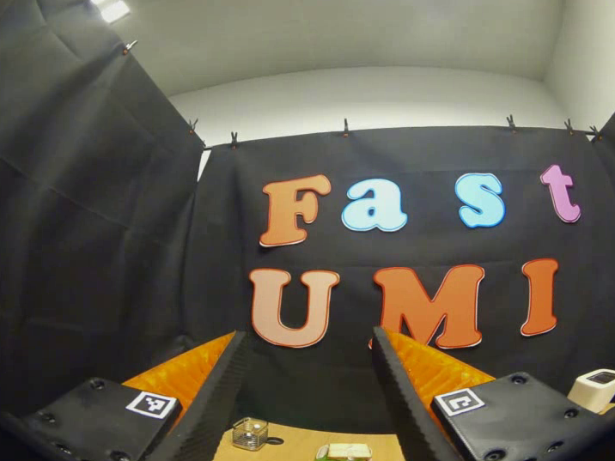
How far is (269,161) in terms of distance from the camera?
1129 mm

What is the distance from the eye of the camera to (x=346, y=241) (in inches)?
34.91

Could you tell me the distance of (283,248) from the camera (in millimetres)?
949

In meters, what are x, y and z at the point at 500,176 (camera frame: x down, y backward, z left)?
(-0.204, -0.790, -0.703)

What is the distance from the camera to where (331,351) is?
2.516ft

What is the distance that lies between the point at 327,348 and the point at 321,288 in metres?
0.221

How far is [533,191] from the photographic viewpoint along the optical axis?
0.723 m

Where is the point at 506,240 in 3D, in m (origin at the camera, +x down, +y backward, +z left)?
(0.054, -0.707, -0.638)

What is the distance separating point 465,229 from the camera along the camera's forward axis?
0.773 m

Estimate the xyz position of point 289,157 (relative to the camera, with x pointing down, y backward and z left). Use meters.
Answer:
(-0.348, -1.108, 0.074)

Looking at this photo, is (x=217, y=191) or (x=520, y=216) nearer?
(x=520, y=216)

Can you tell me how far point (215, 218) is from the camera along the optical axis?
3.533 feet

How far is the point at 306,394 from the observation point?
2.398ft

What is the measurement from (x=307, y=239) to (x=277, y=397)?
0.638m

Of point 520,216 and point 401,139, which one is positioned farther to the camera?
point 401,139

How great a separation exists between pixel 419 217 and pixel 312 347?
0.583 meters

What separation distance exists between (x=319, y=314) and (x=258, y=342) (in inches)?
9.33

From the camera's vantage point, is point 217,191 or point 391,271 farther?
point 217,191

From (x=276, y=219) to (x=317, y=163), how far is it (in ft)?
0.996

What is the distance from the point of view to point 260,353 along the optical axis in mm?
822

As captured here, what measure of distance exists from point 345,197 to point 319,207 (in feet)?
0.337
